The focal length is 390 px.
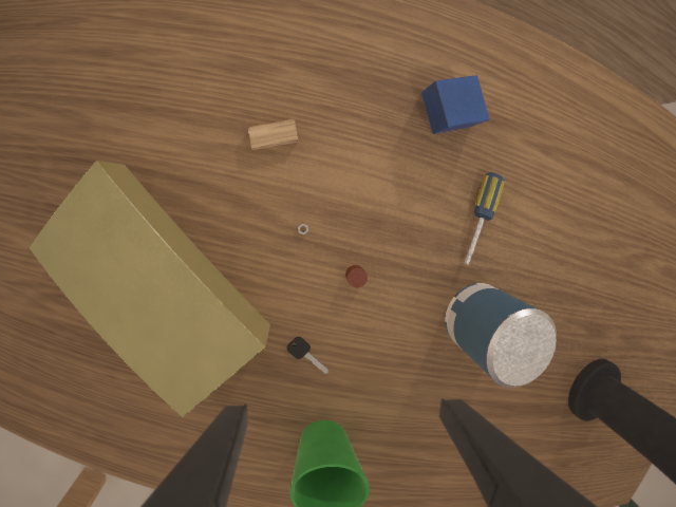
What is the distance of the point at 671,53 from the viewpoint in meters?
0.468

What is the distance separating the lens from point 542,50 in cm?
37.3

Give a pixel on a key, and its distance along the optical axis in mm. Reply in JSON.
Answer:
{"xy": [303, 352], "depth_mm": 393}

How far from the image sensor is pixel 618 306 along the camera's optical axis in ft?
1.421

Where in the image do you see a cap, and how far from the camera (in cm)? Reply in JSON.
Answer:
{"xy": [356, 276], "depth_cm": 37.2}

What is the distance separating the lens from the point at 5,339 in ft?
1.174

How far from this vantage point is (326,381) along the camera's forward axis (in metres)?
0.403

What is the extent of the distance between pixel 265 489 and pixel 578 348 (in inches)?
17.29

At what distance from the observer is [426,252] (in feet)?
1.289

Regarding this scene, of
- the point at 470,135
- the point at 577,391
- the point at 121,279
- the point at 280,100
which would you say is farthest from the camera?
the point at 577,391

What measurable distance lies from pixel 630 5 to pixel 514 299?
1.800 feet

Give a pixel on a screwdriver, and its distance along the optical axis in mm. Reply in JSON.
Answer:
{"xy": [486, 205], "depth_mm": 369}

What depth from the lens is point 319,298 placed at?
1.275ft

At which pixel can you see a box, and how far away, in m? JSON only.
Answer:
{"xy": [148, 287], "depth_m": 0.308}

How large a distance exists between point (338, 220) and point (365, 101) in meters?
0.121

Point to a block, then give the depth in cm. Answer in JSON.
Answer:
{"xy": [273, 134], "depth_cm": 34.8}

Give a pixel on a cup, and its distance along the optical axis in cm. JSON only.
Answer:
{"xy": [327, 482], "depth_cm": 37.3}

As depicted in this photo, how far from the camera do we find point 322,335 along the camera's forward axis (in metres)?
0.395

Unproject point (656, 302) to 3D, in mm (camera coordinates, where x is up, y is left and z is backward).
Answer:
(-72, -477, -443)

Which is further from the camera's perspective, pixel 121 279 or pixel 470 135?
pixel 470 135

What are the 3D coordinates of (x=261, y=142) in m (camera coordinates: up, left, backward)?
(0.104, 0.071, -0.348)

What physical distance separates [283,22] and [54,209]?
317 mm

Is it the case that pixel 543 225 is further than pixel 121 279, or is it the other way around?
pixel 543 225
